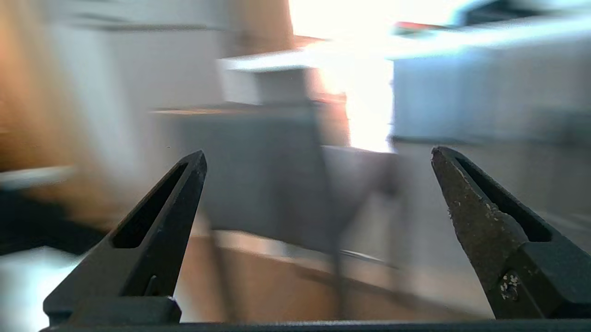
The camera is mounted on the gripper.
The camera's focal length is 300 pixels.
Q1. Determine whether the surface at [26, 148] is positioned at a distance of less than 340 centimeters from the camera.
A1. Yes.

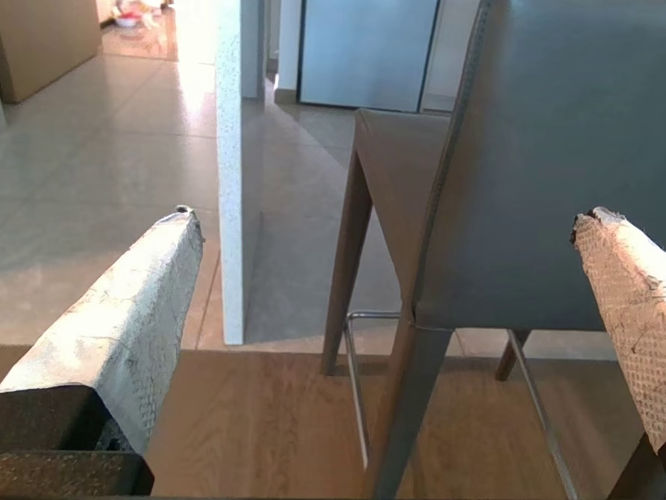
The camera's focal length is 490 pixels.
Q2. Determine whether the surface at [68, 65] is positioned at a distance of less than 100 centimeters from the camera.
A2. No.

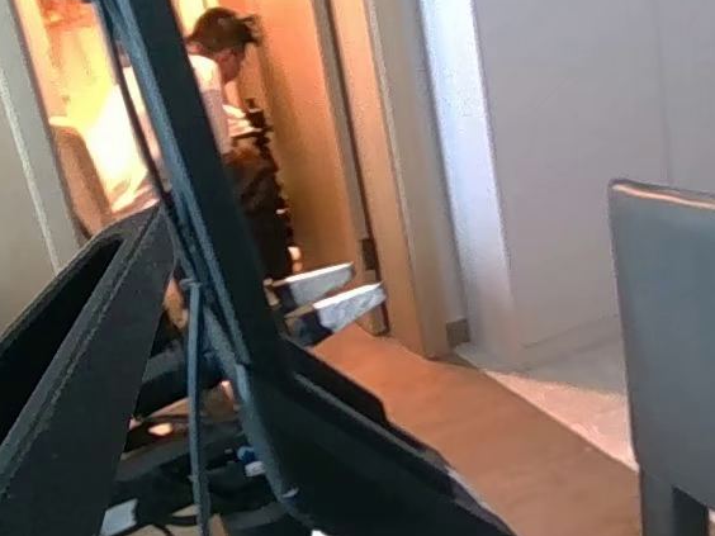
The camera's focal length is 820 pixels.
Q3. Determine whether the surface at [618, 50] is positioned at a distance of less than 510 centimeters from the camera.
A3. Yes.

